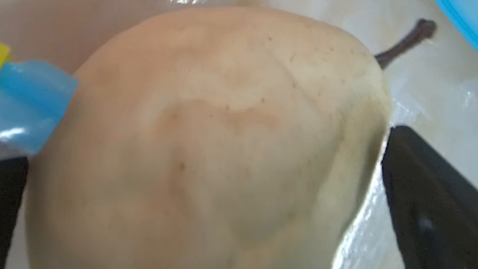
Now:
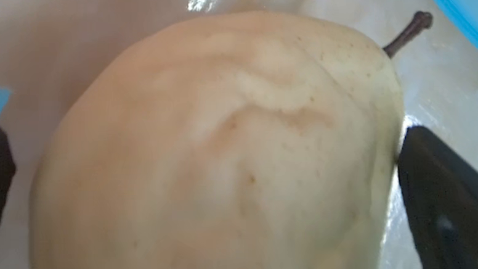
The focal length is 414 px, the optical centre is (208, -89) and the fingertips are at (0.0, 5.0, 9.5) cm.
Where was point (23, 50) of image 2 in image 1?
[43, 22]
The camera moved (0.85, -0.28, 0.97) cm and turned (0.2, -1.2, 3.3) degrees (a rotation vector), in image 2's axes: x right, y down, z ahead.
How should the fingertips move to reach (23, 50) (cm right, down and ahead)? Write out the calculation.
Same point in image 1: (43, 22)
Lens distortion: small
Without the rotation = (43, 22) rotated by (-0.2, 1.2, -3.3) degrees = (59, 32)
Parallax in x = 59 - 23 = 36 px
Pixels from centre = 59 - 208 = -149 px
Depth = (focal length · move right - pixels from centre · move ahead) / parallax = (414 · 0.85 - (-149) · 0.97) / 36 = (351.9 - (-144.53)) / 36 = 496.43 / 36 = 13.8 cm
Right of the camera ≈ -6.2 cm
Down from the camera ≈ 4.4 cm
Offset = (right, down, depth) - fingertips = (-6.2, 4.4, 13.8) - (0.0, 5.0, 9.5) = (-6.2, -0.6, 4.3) cm
Between the fingers? no
